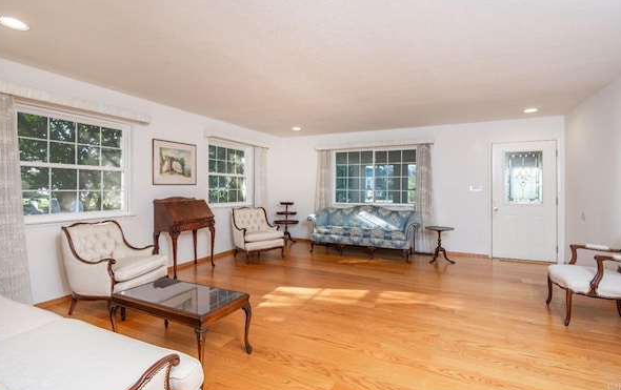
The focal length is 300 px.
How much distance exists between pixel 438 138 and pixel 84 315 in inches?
231

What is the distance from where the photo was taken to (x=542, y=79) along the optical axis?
3285mm

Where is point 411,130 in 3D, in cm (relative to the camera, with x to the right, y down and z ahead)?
(198, -127, 598)

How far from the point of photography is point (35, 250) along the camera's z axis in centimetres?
313

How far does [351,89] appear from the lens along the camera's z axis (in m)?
3.66

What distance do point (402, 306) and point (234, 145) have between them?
4288mm

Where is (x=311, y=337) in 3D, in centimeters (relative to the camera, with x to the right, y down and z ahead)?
(0, 119, 254)

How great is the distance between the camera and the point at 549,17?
2088 mm

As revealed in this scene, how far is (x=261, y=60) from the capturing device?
2800mm

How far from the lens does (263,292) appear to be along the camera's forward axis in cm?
361

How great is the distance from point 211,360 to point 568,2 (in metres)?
3.38

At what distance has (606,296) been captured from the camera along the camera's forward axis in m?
2.65

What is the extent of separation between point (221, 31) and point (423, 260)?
185 inches

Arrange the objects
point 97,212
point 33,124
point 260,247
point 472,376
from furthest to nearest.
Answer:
point 260,247 → point 97,212 → point 33,124 → point 472,376

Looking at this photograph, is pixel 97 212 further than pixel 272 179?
No

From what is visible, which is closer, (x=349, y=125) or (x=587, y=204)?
(x=587, y=204)

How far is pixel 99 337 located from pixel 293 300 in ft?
6.84

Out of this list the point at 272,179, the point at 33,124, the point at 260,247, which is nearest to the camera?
the point at 33,124

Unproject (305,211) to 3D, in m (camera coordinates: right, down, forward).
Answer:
(-0.11, 0.39, 7.03)

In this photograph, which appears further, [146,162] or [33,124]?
[146,162]

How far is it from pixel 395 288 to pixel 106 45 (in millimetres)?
3898

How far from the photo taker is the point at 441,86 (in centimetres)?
354

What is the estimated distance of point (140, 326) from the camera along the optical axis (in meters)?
2.71
